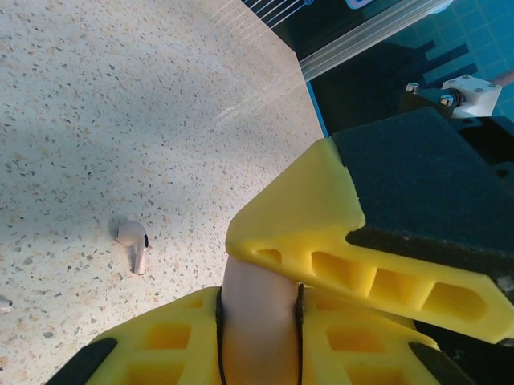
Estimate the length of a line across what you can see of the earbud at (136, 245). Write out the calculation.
True span ≈ 2.7 cm
Endpoints: (124, 222), (145, 262)
Apparent span = √((145 - 124)² + (262 - 222)²) = 45 px
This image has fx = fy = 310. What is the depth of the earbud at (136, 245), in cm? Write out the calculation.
Depth = focal length · true span / apparent span = 310 · 2.7 / 45 = 18.6 cm
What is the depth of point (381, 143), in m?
0.075
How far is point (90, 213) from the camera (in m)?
0.178
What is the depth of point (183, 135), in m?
0.273
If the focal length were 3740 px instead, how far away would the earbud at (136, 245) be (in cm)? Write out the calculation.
Depth = focal length · true span / apparent span = 3740 · 2.7 / 45 = 224.4 cm
